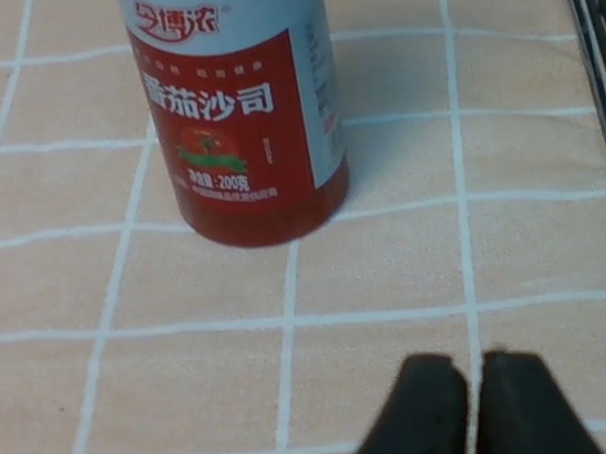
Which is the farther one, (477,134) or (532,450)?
(477,134)

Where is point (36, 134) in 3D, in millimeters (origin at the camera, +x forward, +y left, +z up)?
(372, 82, 29)

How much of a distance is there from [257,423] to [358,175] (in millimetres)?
89

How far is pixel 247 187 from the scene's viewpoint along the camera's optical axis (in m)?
0.309

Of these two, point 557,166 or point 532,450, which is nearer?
point 532,450

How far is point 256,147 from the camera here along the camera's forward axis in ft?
0.984

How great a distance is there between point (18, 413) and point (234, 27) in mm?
108

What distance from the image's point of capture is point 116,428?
29.0 centimetres

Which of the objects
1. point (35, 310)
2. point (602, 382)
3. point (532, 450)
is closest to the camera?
point (532, 450)

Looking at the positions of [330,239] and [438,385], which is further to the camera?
[330,239]

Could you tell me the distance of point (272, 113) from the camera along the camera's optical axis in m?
0.294

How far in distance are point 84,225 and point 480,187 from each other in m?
0.113

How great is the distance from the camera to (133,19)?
28.2cm

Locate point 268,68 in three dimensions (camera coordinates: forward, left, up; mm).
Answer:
(284, 8, 39)

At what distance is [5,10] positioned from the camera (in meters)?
0.412

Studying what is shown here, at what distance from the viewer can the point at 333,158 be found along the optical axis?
322 mm

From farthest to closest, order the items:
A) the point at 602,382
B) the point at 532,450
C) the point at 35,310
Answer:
the point at 35,310 > the point at 602,382 > the point at 532,450

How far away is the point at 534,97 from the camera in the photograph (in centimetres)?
35.7

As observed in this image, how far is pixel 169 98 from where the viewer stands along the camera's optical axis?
11.53 inches

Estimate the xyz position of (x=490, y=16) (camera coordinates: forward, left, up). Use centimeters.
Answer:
(39.2, -6.4, 7.3)

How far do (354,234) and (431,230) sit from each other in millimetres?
22

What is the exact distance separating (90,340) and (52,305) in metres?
0.018

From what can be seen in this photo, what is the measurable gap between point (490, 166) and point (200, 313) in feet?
0.309
